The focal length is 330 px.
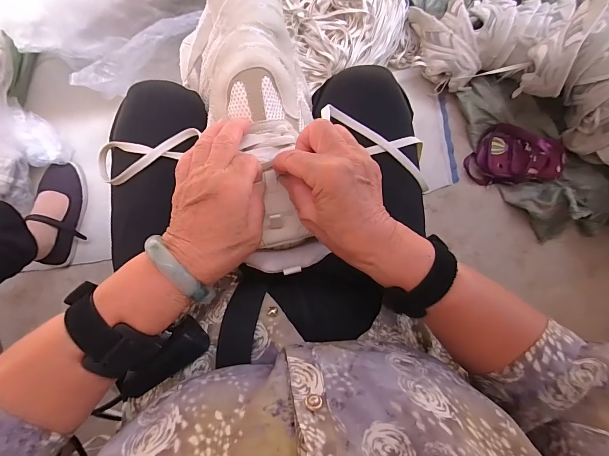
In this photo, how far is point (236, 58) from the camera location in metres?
0.31

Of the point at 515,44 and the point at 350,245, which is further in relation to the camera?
the point at 515,44

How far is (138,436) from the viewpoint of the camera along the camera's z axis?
0.19 metres

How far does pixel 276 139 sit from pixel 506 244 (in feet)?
2.71

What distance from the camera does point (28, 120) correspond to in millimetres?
712

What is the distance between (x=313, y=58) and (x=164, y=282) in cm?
69.9

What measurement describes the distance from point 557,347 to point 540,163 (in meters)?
0.77

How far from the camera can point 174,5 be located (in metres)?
0.64

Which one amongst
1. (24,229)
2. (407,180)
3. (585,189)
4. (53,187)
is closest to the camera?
(407,180)

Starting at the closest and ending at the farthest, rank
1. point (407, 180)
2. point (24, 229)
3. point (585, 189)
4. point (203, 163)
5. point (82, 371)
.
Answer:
point (82, 371)
point (203, 163)
point (407, 180)
point (24, 229)
point (585, 189)

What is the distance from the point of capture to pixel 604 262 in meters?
0.96

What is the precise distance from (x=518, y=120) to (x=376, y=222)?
933 millimetres

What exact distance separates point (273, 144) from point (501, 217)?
79.4cm

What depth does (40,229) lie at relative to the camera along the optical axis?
68.3 cm

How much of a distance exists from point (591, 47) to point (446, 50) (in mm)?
279

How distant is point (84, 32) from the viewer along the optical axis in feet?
2.00

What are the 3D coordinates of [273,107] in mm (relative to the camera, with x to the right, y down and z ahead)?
(-30, -115, 313)

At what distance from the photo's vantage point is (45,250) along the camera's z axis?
0.69 m

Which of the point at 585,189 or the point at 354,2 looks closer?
the point at 354,2

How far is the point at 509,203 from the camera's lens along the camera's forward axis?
88.0 centimetres

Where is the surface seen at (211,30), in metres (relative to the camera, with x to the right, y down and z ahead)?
(-0.111, -0.234, 0.391)

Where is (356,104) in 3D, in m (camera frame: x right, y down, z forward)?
(0.060, -0.142, 0.377)

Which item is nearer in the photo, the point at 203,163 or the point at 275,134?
the point at 203,163
